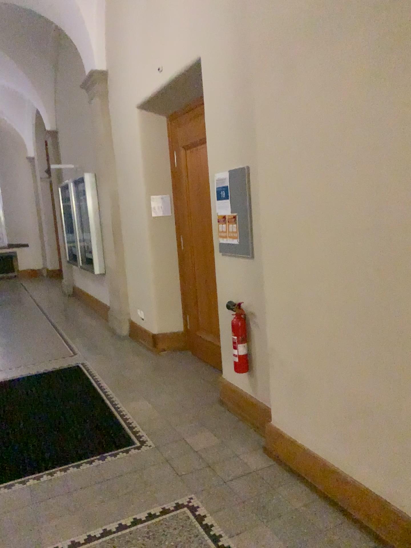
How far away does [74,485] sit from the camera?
262 cm

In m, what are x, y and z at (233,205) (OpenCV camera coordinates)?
(0.20, -0.43, 3.13)

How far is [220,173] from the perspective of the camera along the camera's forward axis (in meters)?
3.25

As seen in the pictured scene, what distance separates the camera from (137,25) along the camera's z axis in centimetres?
443

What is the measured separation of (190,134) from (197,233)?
0.97m

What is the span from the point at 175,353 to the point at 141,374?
664 mm

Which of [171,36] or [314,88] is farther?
[171,36]

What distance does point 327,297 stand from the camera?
2.22 m

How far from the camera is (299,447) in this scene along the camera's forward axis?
2562 mm

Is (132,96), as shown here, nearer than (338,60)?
No

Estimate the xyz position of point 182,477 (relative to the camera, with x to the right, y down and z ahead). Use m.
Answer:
(-0.13, 1.21, 2.63)

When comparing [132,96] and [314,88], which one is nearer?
[314,88]

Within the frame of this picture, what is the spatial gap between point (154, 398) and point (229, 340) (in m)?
1.00

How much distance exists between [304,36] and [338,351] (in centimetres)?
151

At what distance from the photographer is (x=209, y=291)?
4.38 m

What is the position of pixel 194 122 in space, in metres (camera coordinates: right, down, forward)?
(-0.09, -1.40, 4.35)

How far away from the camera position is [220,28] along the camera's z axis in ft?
9.93

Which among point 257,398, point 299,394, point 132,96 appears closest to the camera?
point 299,394

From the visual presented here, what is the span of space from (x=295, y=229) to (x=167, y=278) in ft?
8.90

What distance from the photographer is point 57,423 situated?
11.2 feet

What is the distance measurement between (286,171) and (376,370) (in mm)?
1088

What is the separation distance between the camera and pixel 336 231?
2.11 meters

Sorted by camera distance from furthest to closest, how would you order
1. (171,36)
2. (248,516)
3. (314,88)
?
1. (171,36)
2. (248,516)
3. (314,88)
